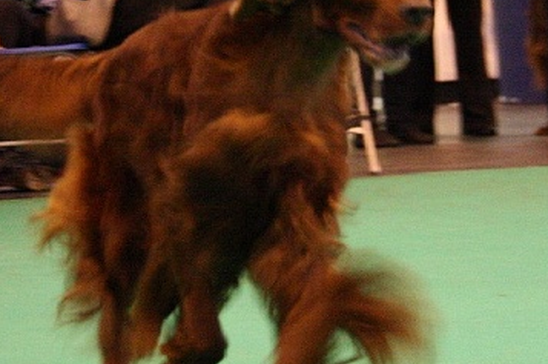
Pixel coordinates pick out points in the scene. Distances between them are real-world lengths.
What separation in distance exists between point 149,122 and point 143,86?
0.08m

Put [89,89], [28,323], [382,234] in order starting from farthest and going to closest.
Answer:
[382,234]
[28,323]
[89,89]

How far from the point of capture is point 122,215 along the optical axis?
236 inches

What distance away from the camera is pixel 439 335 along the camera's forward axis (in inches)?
273

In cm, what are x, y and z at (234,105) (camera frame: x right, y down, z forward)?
(-7, -13, 545)

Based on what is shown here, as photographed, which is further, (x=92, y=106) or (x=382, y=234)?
(x=382, y=234)

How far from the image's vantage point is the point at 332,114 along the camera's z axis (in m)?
5.47

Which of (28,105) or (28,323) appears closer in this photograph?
(28,105)

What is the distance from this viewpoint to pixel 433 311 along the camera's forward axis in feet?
17.8

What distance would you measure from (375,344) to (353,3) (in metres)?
0.63

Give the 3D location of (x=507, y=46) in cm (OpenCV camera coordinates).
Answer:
(144, -83, 1980)

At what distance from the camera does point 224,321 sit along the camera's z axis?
7.66 m

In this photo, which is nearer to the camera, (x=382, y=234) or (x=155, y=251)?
(x=155, y=251)

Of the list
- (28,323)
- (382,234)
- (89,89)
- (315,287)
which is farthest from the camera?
(382,234)

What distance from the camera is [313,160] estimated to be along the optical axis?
5328 mm

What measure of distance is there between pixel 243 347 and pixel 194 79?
5.33 feet

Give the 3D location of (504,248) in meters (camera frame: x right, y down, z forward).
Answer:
(0.67, 0.19, 9.38)

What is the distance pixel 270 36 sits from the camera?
5558mm

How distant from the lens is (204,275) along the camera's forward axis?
5.58 meters

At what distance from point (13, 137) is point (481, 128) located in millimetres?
9652

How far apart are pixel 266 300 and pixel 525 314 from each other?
205cm

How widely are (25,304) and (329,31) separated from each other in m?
2.80

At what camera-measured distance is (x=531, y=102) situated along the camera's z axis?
20054mm
